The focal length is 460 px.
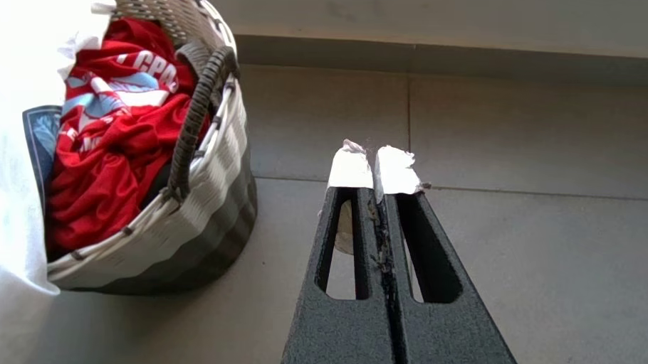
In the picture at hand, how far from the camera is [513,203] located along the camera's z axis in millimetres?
729

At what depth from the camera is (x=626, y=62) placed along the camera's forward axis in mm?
788

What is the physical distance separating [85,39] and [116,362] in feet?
1.541

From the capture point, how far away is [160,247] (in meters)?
0.460

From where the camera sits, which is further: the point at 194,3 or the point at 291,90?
the point at 291,90

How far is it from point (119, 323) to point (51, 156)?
0.394 meters

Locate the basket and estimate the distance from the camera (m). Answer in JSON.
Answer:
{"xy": [208, 204], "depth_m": 0.489}

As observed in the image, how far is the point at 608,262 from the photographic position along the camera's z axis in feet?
2.261

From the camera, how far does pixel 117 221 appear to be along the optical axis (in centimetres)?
40.1

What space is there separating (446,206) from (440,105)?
193 mm

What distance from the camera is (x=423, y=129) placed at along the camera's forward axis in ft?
2.633

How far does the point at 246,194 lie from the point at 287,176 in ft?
0.500

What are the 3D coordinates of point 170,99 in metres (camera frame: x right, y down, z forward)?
(-0.163, -0.088, 0.495)

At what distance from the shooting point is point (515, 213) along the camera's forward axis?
0.722 meters

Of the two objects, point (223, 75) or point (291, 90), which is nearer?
point (223, 75)

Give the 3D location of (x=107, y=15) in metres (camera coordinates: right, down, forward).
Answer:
(-0.243, -0.188, 0.521)

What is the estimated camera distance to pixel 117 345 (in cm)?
69.0

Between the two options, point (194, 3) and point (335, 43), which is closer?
point (194, 3)
